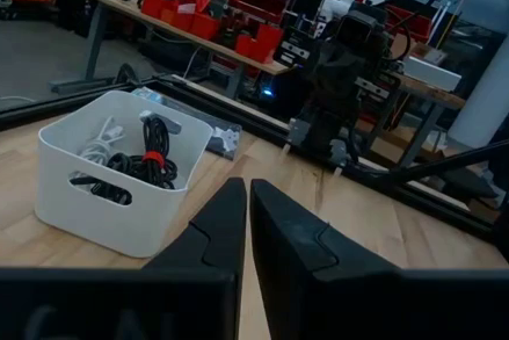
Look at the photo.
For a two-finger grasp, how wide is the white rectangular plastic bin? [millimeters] approx. 139 millimeters
